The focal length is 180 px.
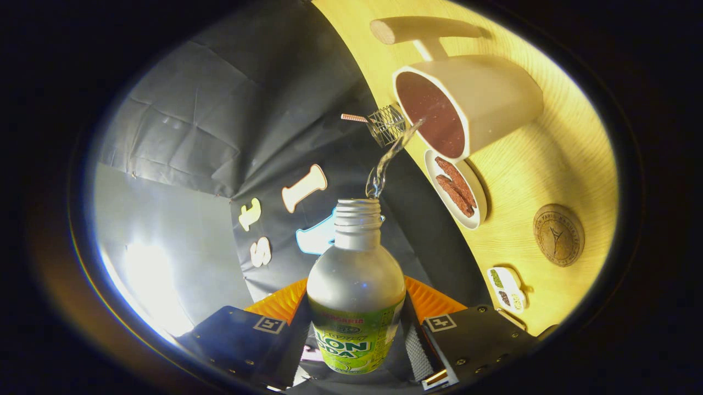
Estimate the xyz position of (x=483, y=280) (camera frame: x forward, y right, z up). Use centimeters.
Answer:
(42.8, 41.3, -28.3)

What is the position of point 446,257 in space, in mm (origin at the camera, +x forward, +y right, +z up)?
(505, 288, -193)

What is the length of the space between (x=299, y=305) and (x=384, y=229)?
0.55 m

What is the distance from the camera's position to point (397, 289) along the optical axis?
0.09 metres

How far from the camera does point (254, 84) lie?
520mm

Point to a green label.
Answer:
[353, 342]

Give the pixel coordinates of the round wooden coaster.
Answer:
(558, 235)

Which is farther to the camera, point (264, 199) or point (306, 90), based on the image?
point (264, 199)

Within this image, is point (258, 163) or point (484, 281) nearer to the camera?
point (484, 281)

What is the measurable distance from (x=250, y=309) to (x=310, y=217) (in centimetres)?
71.8

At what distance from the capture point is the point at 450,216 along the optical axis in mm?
536

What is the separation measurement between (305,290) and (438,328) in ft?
0.29

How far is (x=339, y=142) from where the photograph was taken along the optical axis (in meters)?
0.83

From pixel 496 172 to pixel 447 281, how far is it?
1.482ft

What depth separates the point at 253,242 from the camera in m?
0.92

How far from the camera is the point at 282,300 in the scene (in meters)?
0.09

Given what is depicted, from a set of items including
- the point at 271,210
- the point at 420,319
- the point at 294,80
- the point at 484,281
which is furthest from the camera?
the point at 271,210

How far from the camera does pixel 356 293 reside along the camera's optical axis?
8.3 cm

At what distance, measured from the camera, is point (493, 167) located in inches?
7.57
